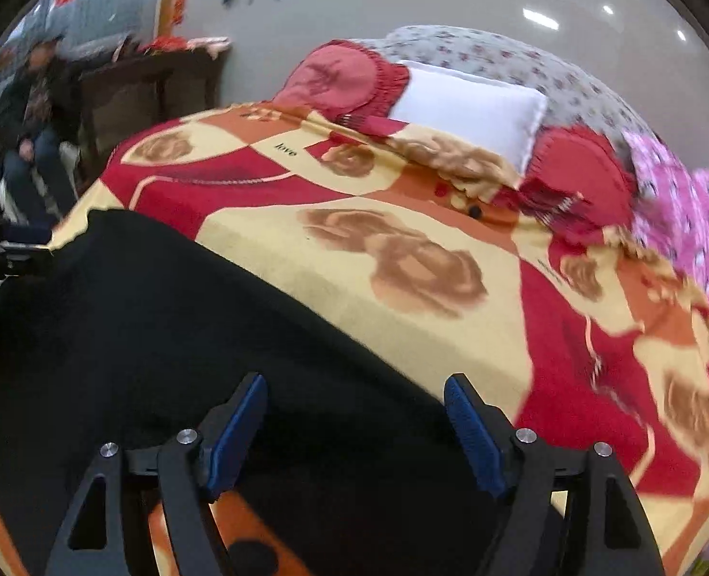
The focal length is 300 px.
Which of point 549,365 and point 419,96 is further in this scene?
point 419,96

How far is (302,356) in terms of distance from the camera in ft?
0.47

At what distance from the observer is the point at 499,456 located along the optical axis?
6.2cm

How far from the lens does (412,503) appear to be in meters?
0.11

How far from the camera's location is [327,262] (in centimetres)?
17.5

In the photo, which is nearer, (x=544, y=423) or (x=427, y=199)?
(x=544, y=423)

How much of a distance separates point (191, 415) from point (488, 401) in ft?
0.49

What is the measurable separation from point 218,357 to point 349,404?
0.07 m

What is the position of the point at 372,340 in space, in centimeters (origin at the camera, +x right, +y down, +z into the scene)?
(1.0, 2.8, 15.6)

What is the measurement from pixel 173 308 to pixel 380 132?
1.773ft

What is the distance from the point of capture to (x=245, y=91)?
4.230ft

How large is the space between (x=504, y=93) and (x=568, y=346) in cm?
59.1

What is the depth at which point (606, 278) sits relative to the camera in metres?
0.41

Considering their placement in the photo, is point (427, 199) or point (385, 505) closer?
point (385, 505)

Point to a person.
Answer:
[36,127]

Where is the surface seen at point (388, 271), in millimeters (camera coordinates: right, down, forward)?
(22, -10, 189)

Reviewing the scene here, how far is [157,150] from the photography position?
0.42m

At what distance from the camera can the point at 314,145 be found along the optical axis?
0.56 meters
